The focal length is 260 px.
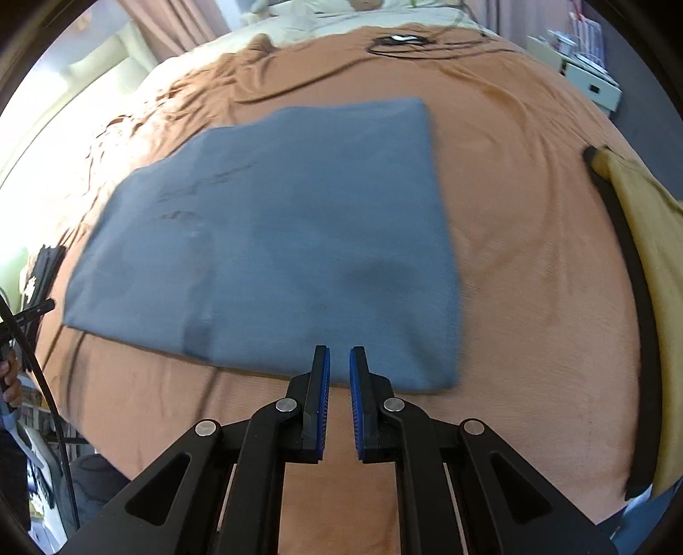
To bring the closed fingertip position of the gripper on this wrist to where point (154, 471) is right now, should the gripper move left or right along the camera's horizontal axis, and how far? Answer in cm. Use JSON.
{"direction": "left", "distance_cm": 5.1}

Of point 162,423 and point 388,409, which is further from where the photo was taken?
point 162,423

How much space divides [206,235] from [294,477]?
0.263 m

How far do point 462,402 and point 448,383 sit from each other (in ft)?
0.064

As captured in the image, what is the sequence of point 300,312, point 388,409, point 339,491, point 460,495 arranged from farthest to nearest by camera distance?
point 300,312
point 339,491
point 388,409
point 460,495

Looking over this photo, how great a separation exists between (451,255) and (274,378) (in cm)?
17.9

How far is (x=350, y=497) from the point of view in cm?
15.3

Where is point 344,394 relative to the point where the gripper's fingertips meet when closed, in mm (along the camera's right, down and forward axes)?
(4, 42, 58)

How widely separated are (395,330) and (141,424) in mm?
273

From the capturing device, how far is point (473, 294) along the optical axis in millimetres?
203

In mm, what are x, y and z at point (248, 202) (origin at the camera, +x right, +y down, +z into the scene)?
(-101, -96, 289)

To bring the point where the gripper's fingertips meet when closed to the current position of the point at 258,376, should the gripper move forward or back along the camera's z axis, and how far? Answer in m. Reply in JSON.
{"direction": "forward", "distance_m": 0.081}

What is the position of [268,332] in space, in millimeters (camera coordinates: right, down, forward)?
(-56, 38, 214)

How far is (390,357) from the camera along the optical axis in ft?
0.612

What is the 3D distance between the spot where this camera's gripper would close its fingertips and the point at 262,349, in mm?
101

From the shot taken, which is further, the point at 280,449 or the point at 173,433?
the point at 173,433

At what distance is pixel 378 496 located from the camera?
0.149 m

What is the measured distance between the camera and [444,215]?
0.765ft

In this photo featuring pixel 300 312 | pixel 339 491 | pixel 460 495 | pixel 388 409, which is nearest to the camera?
pixel 460 495

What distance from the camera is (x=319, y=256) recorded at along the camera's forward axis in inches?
9.21

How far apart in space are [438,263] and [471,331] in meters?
0.061

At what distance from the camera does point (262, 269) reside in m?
0.244

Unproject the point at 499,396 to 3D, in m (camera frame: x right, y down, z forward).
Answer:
(0.122, 0.083, 0.165)

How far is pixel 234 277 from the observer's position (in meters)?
0.248

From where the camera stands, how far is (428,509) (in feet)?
0.139

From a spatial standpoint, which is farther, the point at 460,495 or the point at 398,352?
the point at 398,352
